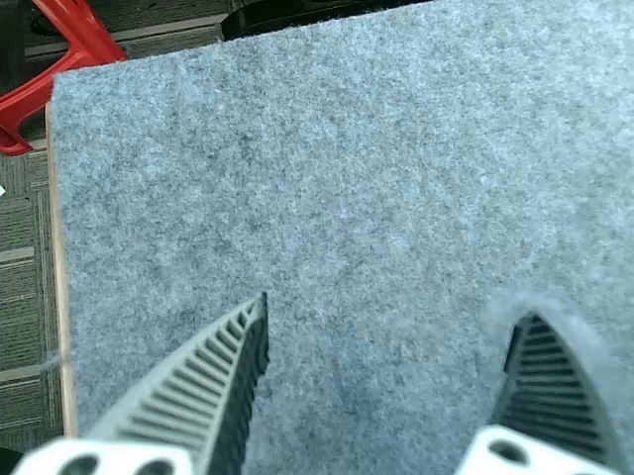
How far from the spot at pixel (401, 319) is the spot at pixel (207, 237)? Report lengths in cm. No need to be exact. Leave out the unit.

7

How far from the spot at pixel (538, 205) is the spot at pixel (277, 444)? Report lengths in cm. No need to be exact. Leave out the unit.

12

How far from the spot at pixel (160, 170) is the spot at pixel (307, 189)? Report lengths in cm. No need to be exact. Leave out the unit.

5

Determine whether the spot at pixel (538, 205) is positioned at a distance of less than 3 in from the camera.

No

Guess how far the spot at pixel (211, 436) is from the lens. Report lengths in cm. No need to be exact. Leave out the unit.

8

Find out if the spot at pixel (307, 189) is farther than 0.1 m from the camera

Yes

